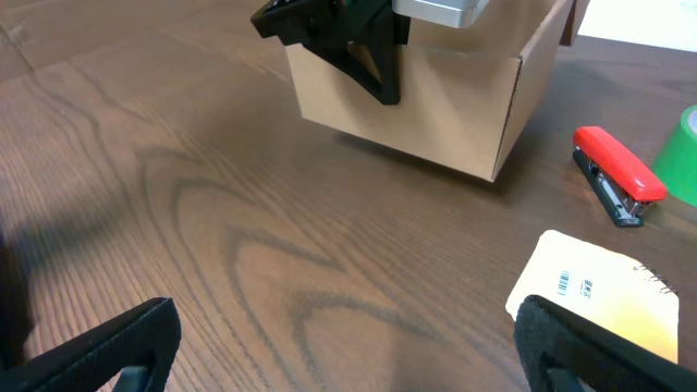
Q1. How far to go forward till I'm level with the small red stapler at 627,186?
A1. About 0.168 metres, forward only.

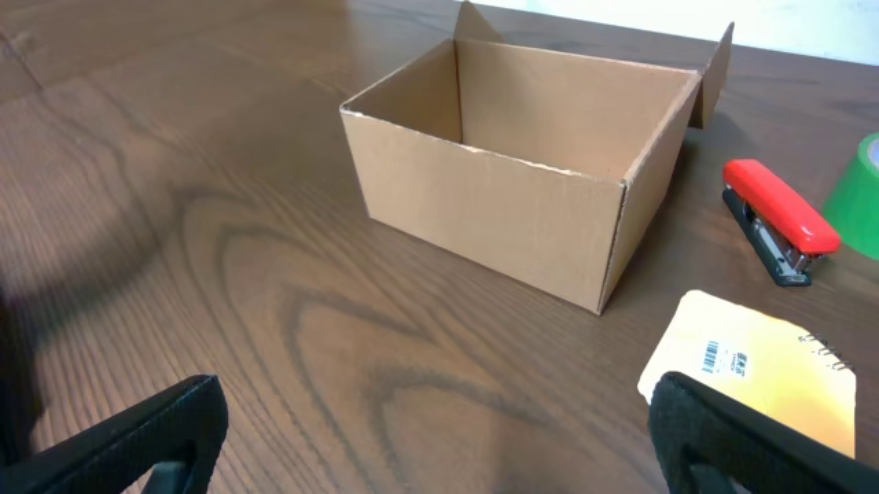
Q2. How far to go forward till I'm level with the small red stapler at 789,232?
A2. About 0.169 metres, forward only.

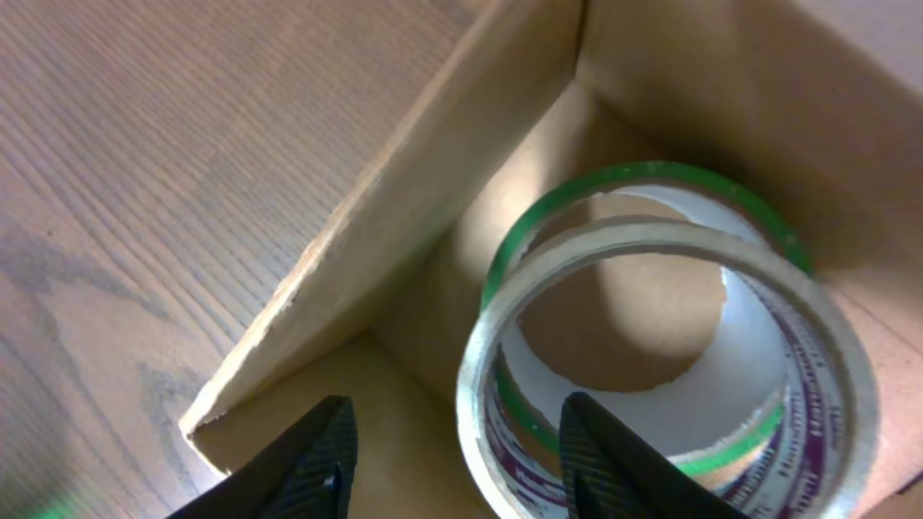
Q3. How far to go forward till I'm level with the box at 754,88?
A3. About 0.032 metres, forward only.

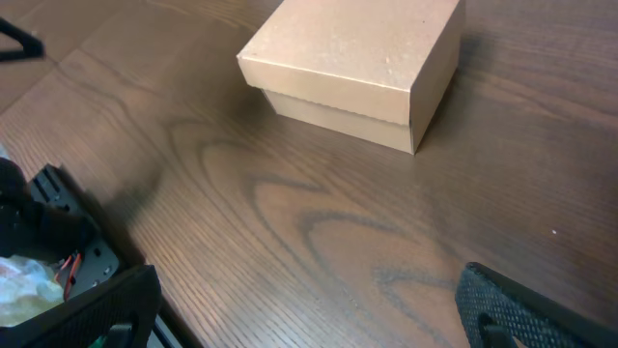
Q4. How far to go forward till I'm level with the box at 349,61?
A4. About 0.228 metres, forward only.

